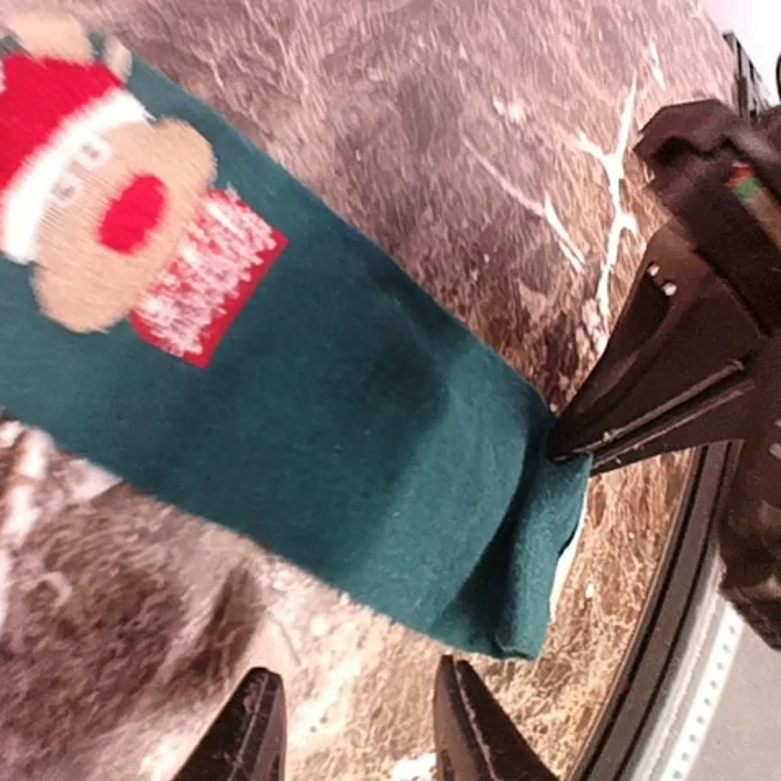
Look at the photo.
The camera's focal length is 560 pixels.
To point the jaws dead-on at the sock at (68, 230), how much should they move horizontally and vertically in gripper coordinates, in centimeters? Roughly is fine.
Left 6 cm / up 7 cm.
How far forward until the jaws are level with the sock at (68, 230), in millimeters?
50 mm.
